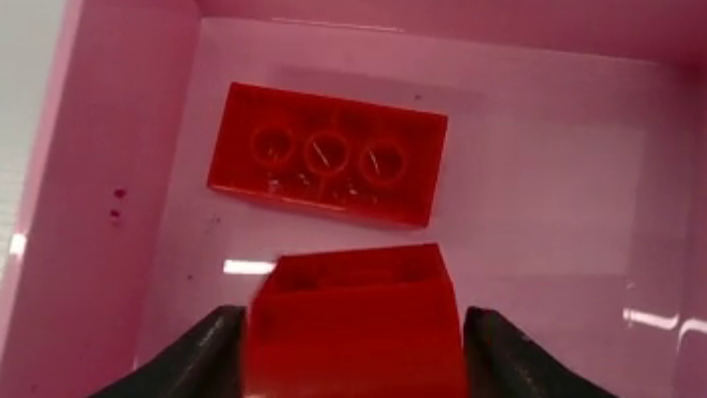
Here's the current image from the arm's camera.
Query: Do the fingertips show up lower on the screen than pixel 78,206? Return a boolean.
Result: True.
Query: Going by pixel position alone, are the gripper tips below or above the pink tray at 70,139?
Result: Below.
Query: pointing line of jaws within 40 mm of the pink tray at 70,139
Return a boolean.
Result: False
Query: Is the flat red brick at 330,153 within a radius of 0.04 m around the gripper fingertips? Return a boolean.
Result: False
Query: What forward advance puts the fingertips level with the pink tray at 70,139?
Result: 5.2 cm.
